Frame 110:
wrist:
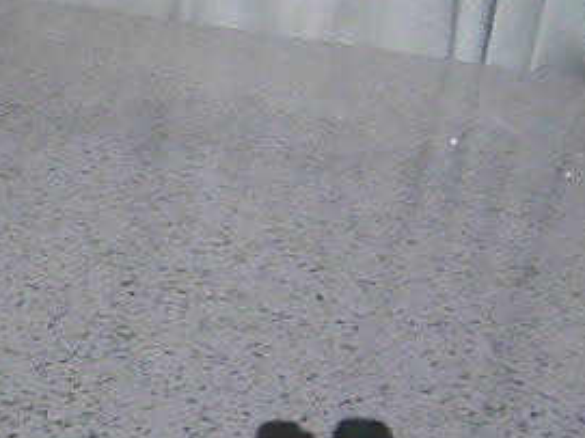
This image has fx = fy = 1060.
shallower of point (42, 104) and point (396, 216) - Point (396, 216)
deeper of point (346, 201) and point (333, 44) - Point (333, 44)
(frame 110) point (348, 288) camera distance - 390 mm
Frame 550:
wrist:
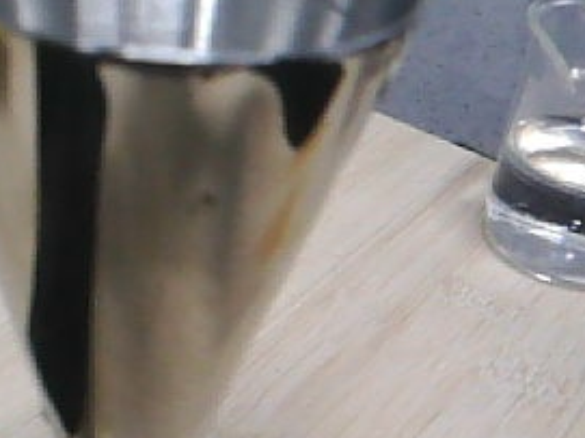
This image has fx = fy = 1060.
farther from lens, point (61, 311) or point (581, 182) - Point (581, 182)
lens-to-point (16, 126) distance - 78 mm
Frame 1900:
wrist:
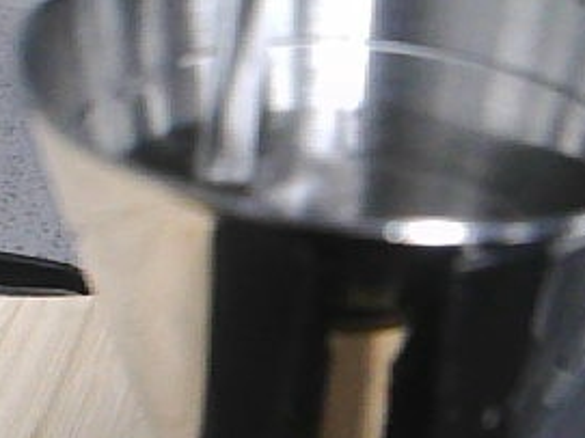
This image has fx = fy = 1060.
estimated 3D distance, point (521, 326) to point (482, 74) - 65 mm
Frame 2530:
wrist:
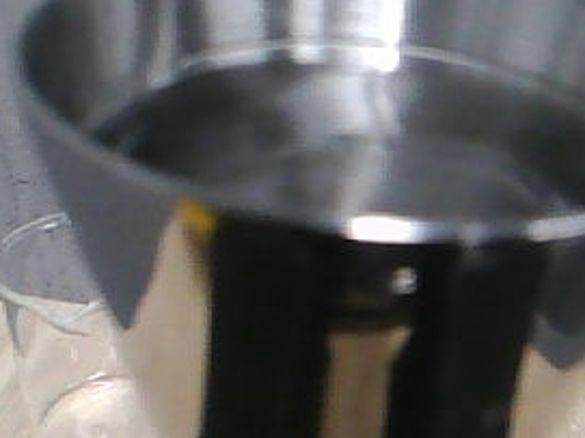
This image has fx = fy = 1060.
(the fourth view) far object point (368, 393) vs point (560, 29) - Point (560, 29)
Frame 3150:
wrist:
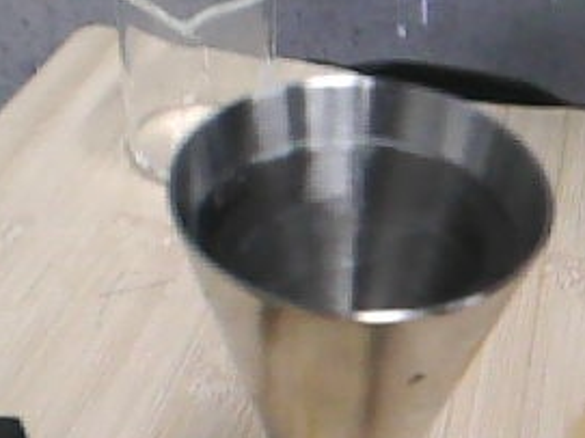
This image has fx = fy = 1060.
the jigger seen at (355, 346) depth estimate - 119 mm
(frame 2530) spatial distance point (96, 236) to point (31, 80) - 18 mm
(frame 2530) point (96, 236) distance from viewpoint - 72 mm
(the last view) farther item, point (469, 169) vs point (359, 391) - Point (469, 169)
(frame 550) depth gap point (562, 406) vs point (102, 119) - 151 mm
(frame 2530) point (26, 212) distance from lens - 477 mm
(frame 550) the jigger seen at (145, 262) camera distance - 86 mm
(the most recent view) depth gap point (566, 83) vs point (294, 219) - 253 mm
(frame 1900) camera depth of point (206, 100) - 130 mm
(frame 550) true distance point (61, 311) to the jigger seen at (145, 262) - 11 mm
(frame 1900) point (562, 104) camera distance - 123 mm
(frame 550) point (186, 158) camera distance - 78 mm
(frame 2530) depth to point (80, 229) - 75 mm
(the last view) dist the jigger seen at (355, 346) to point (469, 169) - 39 mm
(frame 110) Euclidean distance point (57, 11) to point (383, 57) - 228 mm
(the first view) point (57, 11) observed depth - 739 mm
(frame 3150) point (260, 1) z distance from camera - 284 mm
